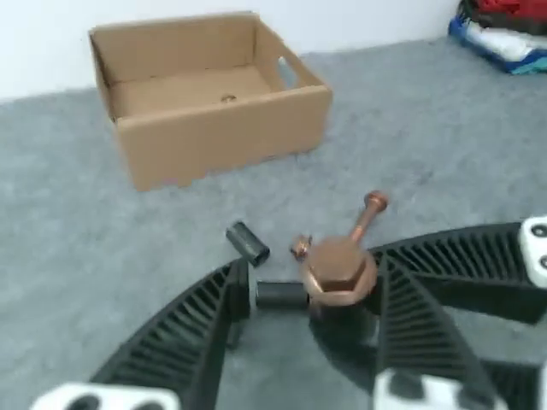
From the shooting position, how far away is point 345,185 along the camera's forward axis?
36.0cm

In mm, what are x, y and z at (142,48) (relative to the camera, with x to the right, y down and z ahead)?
(-146, -176, 433)

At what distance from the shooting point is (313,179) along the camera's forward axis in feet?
1.189

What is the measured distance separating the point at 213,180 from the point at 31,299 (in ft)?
0.544

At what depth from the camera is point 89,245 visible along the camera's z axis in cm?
29.2

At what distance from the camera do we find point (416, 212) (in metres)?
0.341

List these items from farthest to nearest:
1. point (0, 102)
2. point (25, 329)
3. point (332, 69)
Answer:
point (332, 69) > point (0, 102) > point (25, 329)

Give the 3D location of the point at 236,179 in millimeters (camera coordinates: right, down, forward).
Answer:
(-33, -24, 355)

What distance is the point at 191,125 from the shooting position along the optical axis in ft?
1.026

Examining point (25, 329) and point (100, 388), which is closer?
point (100, 388)

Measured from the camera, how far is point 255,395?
0.745 ft

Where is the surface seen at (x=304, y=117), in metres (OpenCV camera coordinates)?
(0.030, -0.081, 0.357)

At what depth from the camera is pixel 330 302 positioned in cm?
10.2

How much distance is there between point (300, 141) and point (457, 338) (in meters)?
0.307

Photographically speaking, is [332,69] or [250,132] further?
[332,69]

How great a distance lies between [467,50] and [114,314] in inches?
24.22

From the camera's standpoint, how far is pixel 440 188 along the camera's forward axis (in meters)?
0.366

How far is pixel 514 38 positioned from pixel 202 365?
630 mm

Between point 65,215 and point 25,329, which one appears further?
point 65,215

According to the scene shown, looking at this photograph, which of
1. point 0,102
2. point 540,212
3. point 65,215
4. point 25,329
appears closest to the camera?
point 25,329

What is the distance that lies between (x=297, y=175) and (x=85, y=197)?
7.34 inches

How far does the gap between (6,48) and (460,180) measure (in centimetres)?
48.1

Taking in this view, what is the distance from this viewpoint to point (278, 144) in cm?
36.7
